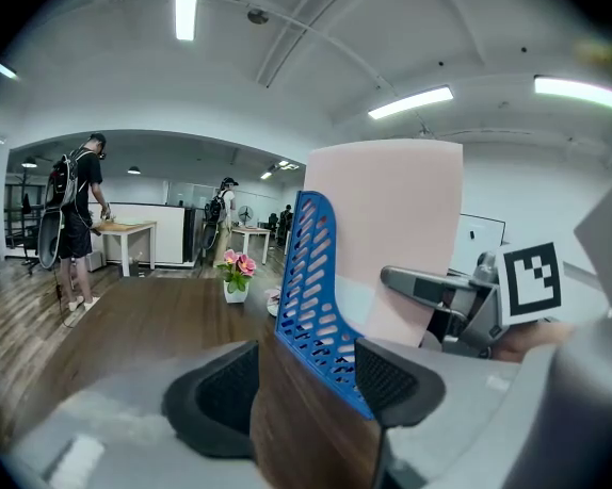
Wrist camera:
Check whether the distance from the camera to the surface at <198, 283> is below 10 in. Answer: No
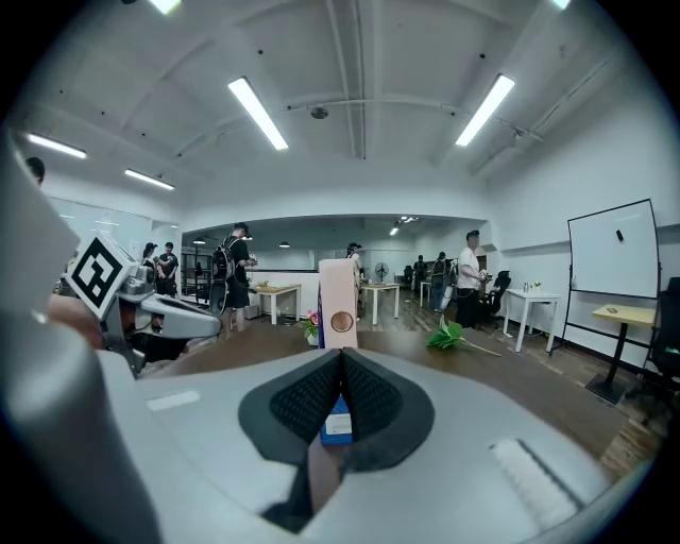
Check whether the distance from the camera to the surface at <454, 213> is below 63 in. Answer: No
